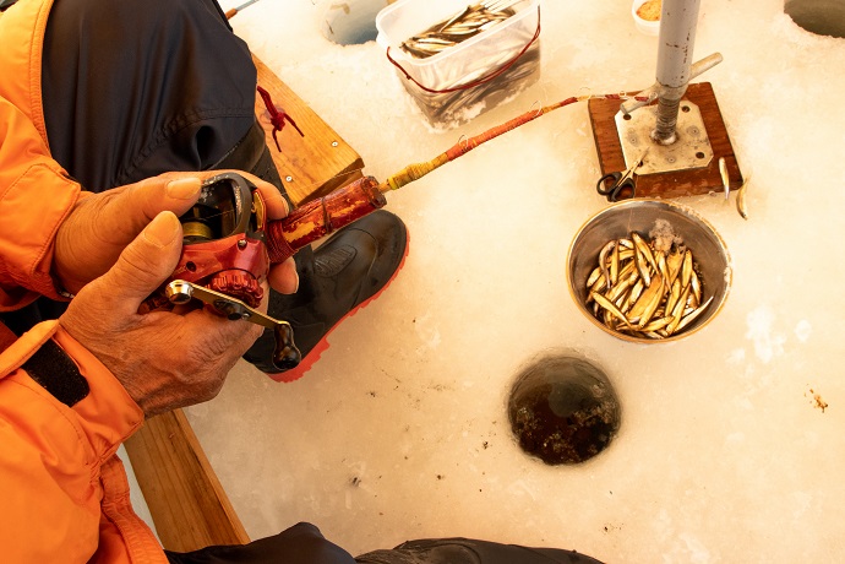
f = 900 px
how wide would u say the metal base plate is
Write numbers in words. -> Four inches.
